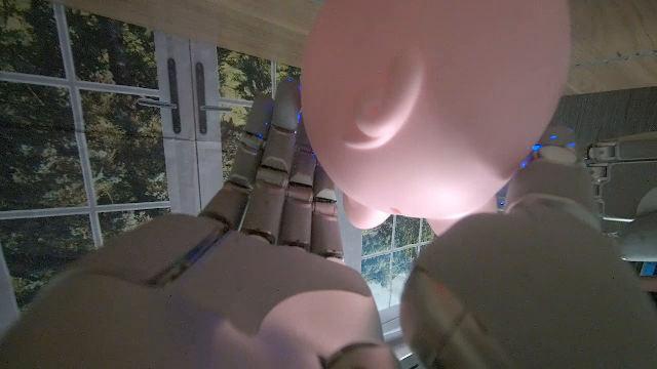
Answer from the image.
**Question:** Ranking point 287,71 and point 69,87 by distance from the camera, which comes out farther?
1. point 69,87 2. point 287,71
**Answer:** 2

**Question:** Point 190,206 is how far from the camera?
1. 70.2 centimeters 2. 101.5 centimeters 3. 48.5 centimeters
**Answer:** 3

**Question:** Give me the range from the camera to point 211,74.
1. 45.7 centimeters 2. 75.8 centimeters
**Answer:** 1

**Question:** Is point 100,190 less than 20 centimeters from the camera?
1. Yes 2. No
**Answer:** 2

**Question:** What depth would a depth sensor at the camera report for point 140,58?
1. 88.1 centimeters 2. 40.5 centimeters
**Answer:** 2

